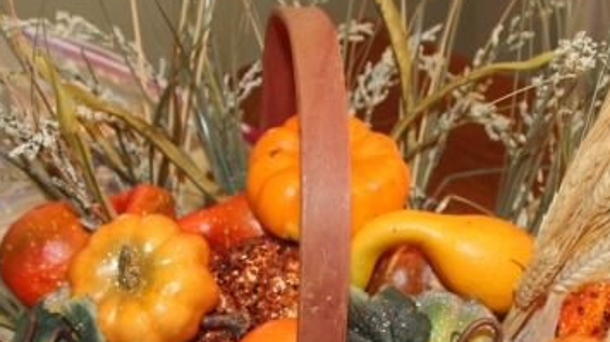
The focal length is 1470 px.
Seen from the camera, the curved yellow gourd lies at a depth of 0.816 meters.
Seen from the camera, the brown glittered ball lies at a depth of 0.859 meters.
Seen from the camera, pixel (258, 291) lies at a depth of 0.855 meters.
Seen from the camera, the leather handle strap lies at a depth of 0.704 meters.
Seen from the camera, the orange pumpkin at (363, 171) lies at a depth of 0.843 meters.
